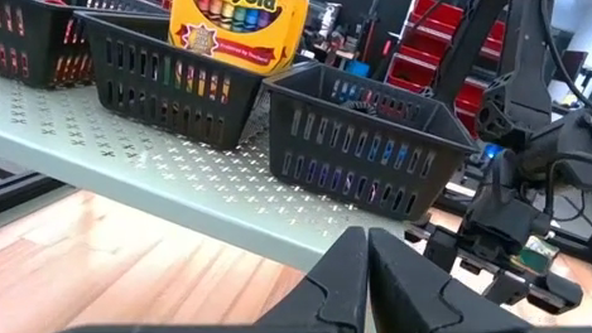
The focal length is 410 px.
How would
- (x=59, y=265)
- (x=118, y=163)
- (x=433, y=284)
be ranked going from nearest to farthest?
(x=433, y=284), (x=118, y=163), (x=59, y=265)

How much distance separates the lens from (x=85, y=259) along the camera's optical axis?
0.359m

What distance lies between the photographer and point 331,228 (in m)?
0.196

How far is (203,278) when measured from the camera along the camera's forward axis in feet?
1.224

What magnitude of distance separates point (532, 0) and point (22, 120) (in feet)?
1.600

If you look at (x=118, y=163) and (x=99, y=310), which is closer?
(x=118, y=163)

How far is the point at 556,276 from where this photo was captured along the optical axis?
14.13 inches

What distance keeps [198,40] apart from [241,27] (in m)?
0.029

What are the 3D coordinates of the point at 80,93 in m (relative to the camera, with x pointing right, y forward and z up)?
(-0.136, 0.271, 0.046)

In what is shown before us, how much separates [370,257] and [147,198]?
0.126m

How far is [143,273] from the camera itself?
14.23 inches

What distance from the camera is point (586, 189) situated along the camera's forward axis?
33.2cm

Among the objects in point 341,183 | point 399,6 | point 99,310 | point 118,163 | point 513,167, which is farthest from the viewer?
point 399,6

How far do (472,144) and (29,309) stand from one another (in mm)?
312

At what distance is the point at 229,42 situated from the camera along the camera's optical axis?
271 millimetres

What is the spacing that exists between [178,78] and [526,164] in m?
0.318

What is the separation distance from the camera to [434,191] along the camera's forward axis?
8.08 inches

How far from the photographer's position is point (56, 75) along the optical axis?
25.9 centimetres

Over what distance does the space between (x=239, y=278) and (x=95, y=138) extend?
0.213 meters

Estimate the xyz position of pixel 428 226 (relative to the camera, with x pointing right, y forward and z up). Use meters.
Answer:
(0.137, 0.411, -0.062)

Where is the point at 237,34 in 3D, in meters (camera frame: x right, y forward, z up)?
(-0.037, 0.270, 0.085)

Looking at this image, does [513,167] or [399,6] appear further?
[399,6]

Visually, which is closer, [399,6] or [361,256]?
[361,256]
